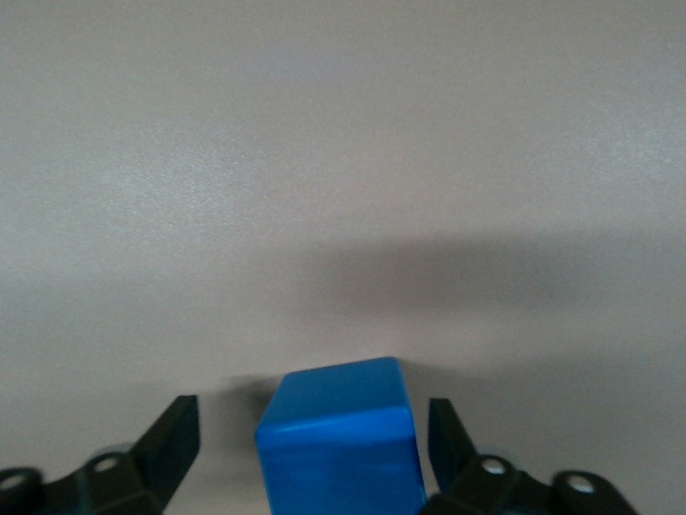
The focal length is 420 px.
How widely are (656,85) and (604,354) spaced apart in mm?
109

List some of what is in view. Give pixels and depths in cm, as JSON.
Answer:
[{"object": "blue cube", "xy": [338, 439], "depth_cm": 12.6}]

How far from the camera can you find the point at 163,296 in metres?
0.174

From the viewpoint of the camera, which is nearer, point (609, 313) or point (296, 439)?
point (296, 439)

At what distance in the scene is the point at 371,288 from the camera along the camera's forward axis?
17.1 centimetres

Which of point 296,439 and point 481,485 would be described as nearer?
point 481,485

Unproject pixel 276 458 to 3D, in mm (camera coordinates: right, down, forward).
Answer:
(-21, 61, 127)

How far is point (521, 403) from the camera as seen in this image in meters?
0.172

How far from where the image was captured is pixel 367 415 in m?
0.125

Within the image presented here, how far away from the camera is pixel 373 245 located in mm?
169

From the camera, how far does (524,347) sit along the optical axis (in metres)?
0.170

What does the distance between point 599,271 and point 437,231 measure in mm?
68

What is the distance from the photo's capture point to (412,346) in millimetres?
172

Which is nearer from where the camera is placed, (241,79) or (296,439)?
(296,439)

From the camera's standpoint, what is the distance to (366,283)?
170 mm

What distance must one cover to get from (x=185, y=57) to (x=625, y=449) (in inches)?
9.55

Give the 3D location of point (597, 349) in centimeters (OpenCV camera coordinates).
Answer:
(10.4, 3.7, 16.9)

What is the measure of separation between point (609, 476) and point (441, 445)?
98mm
